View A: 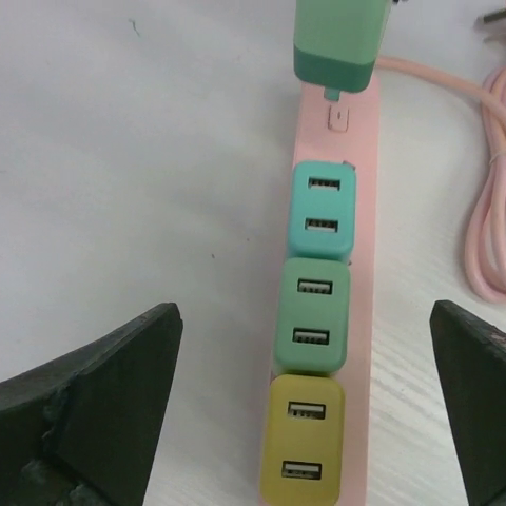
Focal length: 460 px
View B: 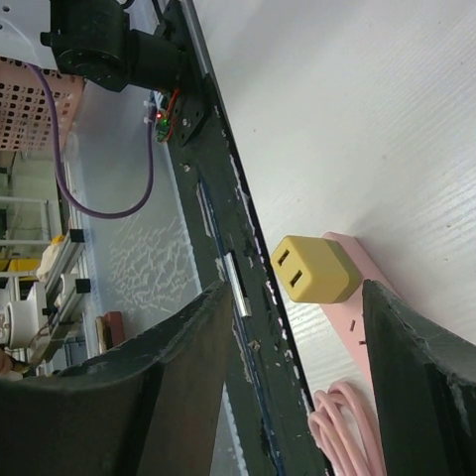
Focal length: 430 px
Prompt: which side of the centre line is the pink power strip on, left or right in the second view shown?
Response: right

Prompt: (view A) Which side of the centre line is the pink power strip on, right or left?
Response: right

